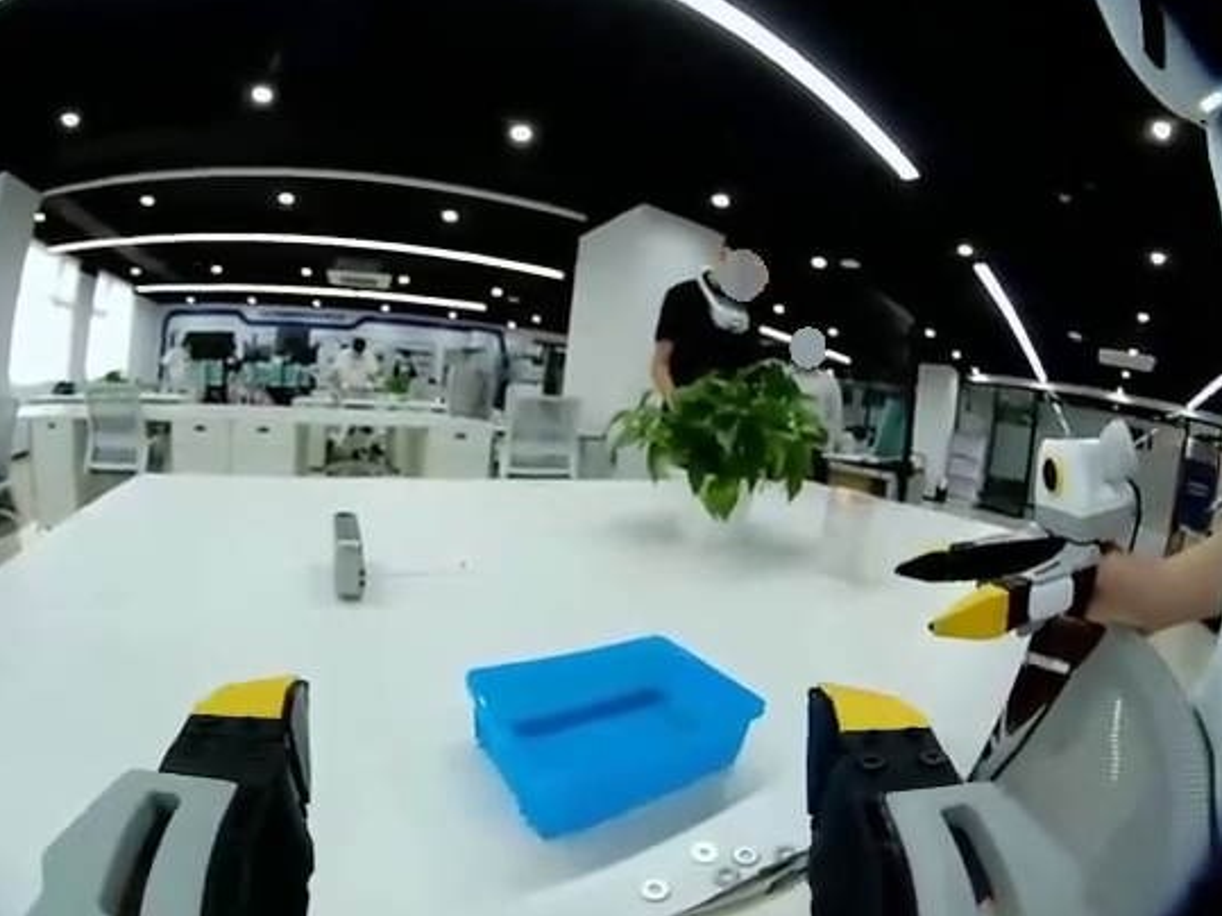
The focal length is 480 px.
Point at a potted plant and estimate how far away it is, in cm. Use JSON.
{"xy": [742, 431], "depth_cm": 72.1}
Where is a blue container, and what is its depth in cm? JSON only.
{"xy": [595, 733], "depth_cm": 30.2}
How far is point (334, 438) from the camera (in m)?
4.321
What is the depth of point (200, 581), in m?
0.421
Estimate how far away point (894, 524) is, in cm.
105.5
